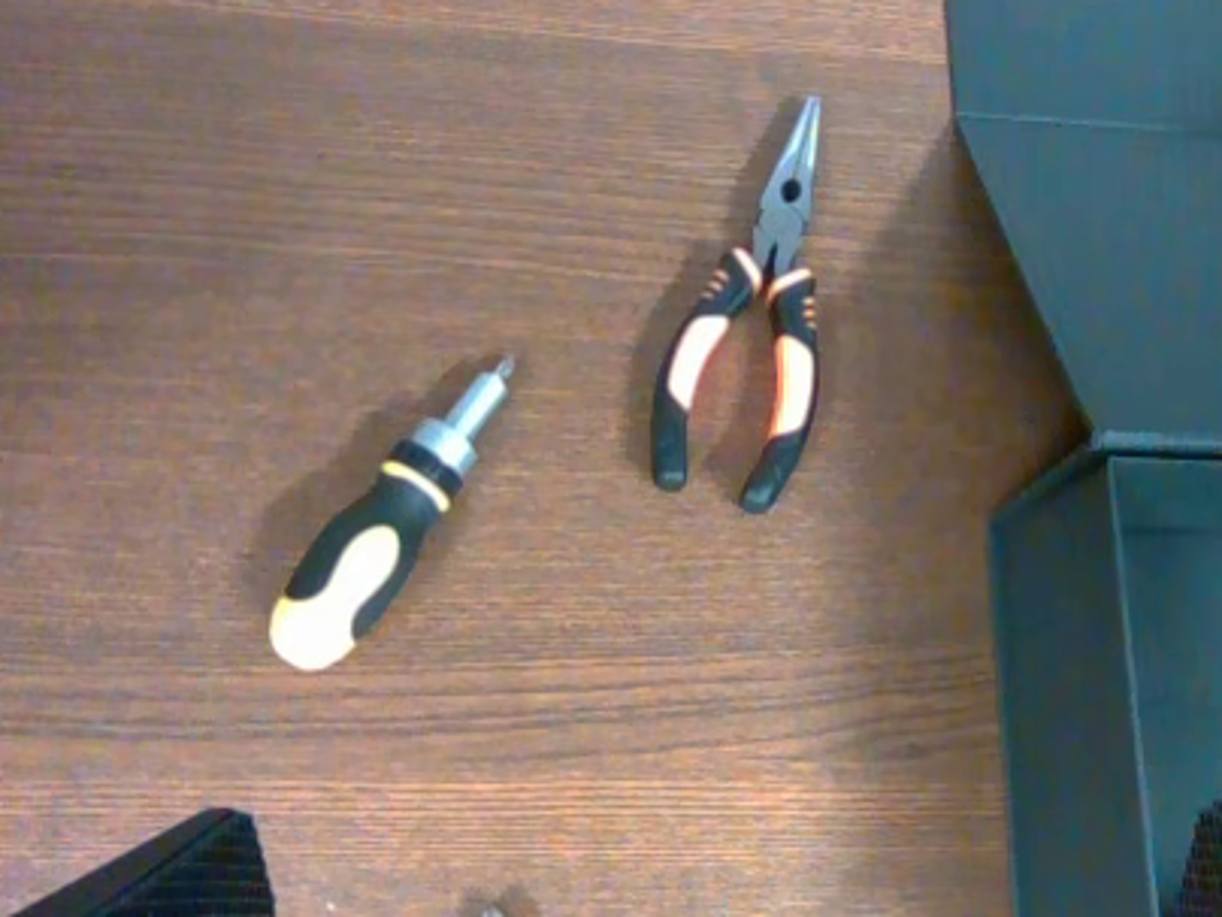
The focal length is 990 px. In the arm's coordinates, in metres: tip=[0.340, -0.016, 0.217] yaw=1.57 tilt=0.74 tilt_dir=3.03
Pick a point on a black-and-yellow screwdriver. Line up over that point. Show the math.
Black-and-yellow screwdriver: at (382, 528)
Where the gripper would land: (652, 812)
Error right in the picture ≈ -0.085 m
Error up in the picture ≈ 0.081 m
Picture right, in the arm's axes = (cos(yaw), sin(yaw)) = (cos(1.57), sin(1.57)) = (0.001, 1.000)
Picture up, in the arm's axes = (-sin(yaw), cos(yaw)) = (-1.000, 0.001)
Move = error right × picture right + error up × picture up = -0.085 × (0.001, 1.000) + 0.081 × (-1.000, 0.001) = (-0.081, -0.085) m
Target = tip + move = (0.340, -0.016) + (-0.081, -0.085) = (0.259, -0.101) m
Length of the move = √((-0.081)² + (-0.085)²) = 0.117 m
Already lined up (within 0.02 m)? 0.117 ≥ 0.02, so no
